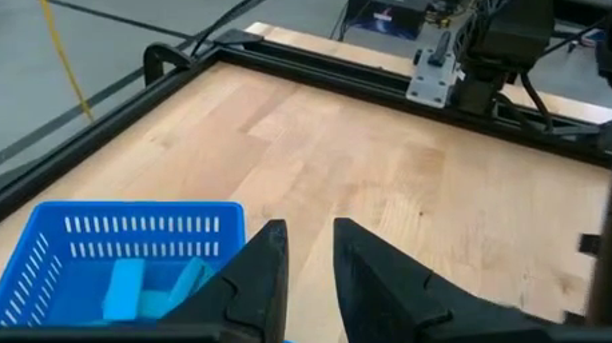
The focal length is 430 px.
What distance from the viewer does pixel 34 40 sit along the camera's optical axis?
254.9cm

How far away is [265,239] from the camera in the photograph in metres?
0.092

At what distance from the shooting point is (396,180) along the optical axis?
18.92 inches

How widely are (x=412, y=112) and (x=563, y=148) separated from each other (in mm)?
185

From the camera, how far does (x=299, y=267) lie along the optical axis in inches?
14.56

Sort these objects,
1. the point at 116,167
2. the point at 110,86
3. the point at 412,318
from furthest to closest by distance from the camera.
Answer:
the point at 110,86 > the point at 116,167 > the point at 412,318

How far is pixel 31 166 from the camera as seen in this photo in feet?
1.288

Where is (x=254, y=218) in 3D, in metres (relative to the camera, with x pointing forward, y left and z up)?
(0.407, 0.049, -0.044)

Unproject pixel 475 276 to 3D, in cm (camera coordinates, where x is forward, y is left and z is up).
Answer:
(38.9, -14.4, -9.1)

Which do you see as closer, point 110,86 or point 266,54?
point 266,54

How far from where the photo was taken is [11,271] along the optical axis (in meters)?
0.260

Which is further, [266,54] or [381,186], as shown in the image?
[266,54]

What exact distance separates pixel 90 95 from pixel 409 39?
2.164m

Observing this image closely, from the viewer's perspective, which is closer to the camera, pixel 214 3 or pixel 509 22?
pixel 509 22

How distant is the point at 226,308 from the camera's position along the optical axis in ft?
0.205

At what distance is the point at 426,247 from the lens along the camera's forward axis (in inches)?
16.13

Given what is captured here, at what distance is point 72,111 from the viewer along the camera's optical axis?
199.9 cm

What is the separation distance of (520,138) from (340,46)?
0.328 metres

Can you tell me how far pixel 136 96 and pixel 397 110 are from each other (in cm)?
34.2

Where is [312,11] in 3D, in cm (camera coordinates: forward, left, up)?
(345.9, -4.2, 128.9)

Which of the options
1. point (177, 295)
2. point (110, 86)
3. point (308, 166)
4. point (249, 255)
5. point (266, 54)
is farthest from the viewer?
point (110, 86)

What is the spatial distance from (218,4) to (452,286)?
367.3 centimetres

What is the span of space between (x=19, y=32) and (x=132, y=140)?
2.841 meters
